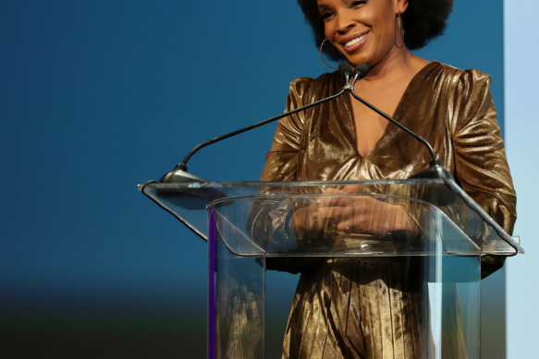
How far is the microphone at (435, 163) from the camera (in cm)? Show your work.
Opposite edges: (355, 67), (436, 178)
Actual size across the line of sight ≈ 24.4 cm
Size in the image = √((436 − 355)² + (178 − 67)²) = 137 px
Focal length ≈ 5360 px
Depth = focal length × actual size ÷ size in the image = 5360 × 24.4 ÷ 137 = 954.6 cm
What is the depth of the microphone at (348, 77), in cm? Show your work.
Opposite edges: (171, 182), (352, 67)
Actual size across the line of sight ≈ 38.8 cm
Size in the image = √((352 − 171)² + (182 − 67)²) = 214 px
Depth = focal length × actual size ÷ size in the image = 5360 × 38.8 ÷ 214 = 971.8 cm
